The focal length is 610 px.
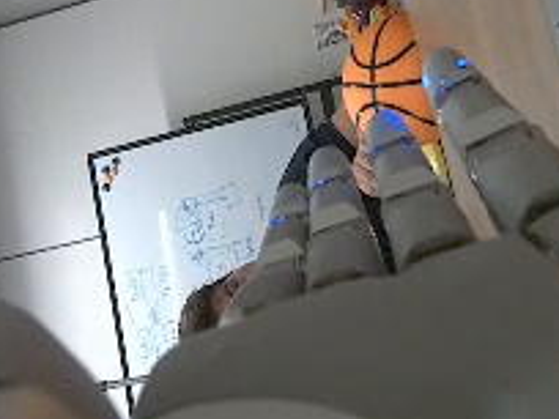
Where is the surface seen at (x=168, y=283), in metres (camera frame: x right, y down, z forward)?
(-0.372, 0.215, 2.002)

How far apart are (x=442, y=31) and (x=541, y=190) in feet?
1.127

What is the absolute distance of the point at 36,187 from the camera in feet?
7.530

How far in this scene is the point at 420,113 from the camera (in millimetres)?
530

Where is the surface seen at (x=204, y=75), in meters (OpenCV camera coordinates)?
(-0.297, -0.482, 2.285)

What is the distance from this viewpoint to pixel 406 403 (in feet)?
0.190

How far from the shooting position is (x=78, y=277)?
89.64 inches

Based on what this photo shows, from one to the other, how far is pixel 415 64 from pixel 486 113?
0.413 metres

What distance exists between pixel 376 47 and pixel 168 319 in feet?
5.277

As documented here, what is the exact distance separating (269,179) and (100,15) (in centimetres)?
98.9

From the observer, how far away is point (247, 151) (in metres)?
1.969

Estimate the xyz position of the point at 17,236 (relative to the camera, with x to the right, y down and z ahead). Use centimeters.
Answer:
(-102.5, 9.4, 228.8)

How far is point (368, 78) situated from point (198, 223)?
1500 millimetres

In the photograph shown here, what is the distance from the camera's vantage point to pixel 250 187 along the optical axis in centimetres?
196.7

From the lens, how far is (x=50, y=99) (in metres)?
2.305

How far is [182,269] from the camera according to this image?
1.995m

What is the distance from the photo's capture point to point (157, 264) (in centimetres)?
200.6
